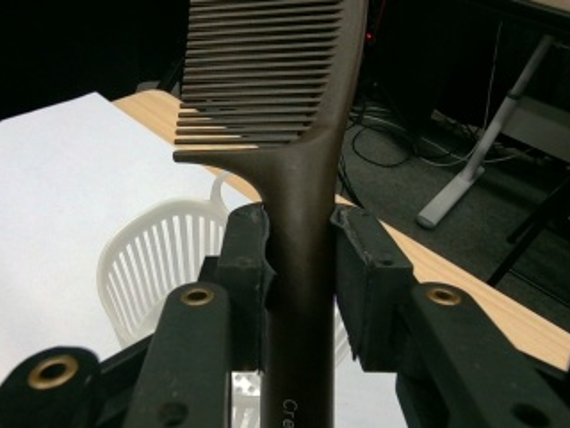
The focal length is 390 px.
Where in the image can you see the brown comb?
(294, 134)

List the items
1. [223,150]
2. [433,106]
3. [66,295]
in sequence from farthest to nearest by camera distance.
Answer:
[433,106] → [66,295] → [223,150]

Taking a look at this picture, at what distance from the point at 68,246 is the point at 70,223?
2.7 centimetres

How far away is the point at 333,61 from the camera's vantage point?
0.094 metres

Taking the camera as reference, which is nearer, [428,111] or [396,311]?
[396,311]

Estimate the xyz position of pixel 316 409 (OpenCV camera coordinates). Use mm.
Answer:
(7, 46, 91)

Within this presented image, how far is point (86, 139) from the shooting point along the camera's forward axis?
16.56 inches

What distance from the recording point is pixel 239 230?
8.7cm

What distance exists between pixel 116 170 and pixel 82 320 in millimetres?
174

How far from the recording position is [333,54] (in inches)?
3.71

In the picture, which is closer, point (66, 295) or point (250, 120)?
point (250, 120)

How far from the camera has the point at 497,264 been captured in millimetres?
1300

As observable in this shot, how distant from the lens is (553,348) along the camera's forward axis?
33.9cm

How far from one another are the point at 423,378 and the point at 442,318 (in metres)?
0.012

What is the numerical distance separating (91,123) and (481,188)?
1539mm

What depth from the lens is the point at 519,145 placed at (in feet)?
5.398

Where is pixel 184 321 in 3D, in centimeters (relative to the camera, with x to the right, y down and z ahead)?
(-1.6, 1.7, 6.2)

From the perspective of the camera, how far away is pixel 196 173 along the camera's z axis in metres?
0.408
